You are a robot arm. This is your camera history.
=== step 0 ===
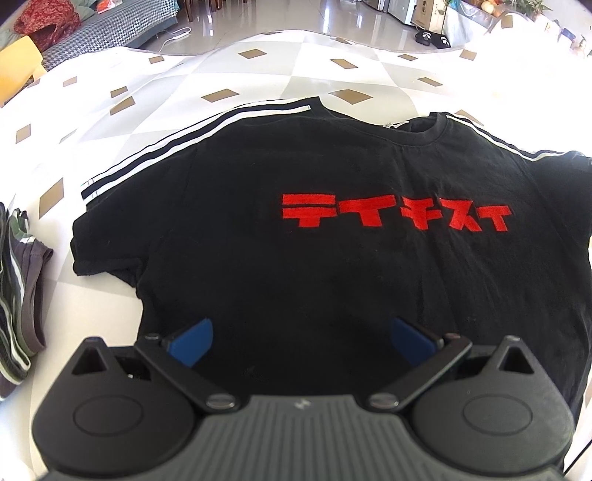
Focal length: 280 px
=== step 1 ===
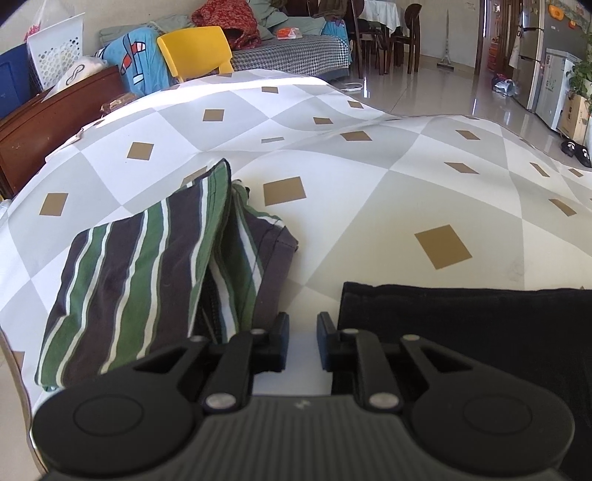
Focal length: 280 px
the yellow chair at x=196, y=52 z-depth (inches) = 25
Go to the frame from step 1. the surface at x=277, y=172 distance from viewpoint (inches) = 12
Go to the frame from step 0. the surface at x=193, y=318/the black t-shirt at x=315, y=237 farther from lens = black t-shirt at x=315, y=237
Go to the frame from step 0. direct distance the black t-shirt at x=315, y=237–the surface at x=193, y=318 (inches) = 4
